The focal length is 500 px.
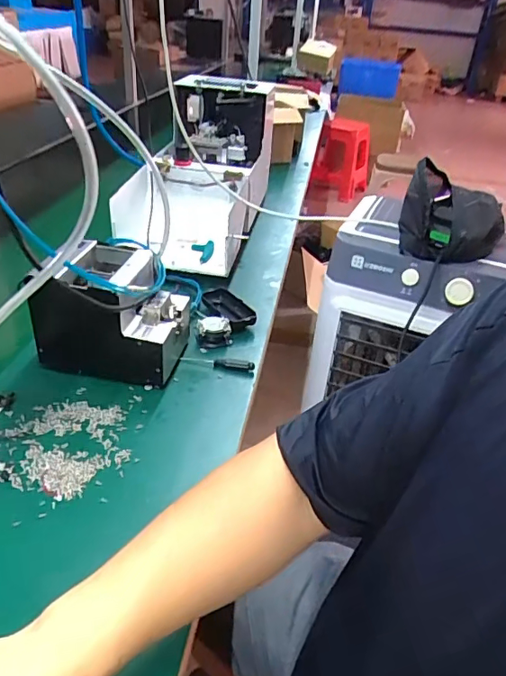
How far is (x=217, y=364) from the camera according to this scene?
731mm

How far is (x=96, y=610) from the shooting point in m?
0.339

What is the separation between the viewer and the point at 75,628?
0.330 m

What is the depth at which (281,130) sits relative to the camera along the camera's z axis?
1.434 meters

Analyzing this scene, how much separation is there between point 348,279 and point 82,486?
487 millimetres

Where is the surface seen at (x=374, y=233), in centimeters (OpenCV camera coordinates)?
(19.7, -16.9, 81.9)

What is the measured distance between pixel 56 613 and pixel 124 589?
4.5 cm

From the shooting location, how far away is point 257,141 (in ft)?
3.796

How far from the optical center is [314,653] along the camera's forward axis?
0.444 meters

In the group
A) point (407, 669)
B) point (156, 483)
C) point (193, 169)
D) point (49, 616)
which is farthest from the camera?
point (193, 169)

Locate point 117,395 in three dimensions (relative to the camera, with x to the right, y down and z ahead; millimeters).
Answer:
(-179, 76, 666)

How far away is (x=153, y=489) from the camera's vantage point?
22.10 inches

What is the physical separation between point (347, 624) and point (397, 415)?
6.67 inches

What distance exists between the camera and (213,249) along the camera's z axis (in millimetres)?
977

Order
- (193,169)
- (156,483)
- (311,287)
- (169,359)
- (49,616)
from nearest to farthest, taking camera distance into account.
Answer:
(49,616) < (156,483) < (169,359) < (193,169) < (311,287)

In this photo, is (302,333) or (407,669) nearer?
(407,669)

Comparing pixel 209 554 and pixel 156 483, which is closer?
pixel 209 554

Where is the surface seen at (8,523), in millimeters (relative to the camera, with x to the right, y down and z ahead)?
(-245, 185, 505)

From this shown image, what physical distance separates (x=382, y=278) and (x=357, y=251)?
0.056 meters

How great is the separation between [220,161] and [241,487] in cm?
82.6

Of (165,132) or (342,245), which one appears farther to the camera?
(165,132)

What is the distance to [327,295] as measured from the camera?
0.829 metres

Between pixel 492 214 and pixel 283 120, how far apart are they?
0.780m
